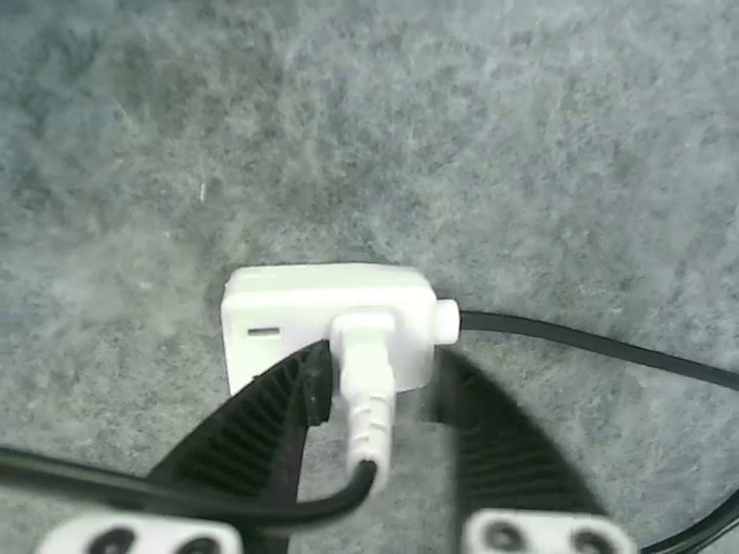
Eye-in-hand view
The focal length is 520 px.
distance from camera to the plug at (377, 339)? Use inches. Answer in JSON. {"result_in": 4.4}
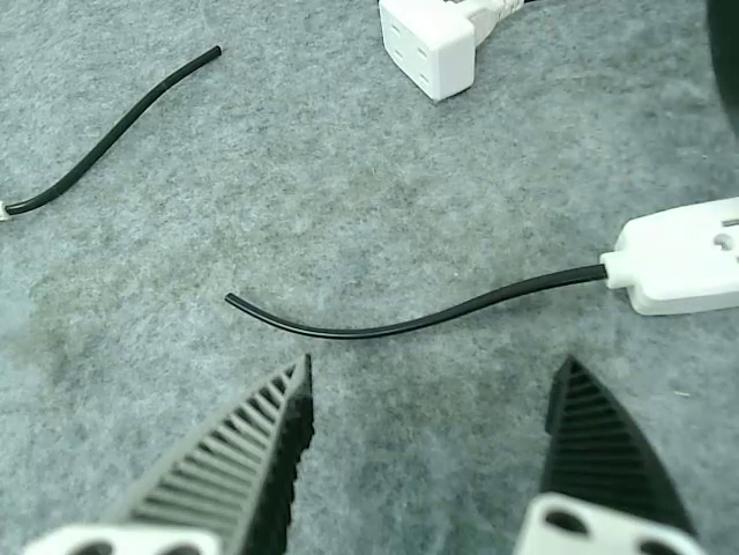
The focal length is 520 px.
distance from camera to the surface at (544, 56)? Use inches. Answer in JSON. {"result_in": 8.7}
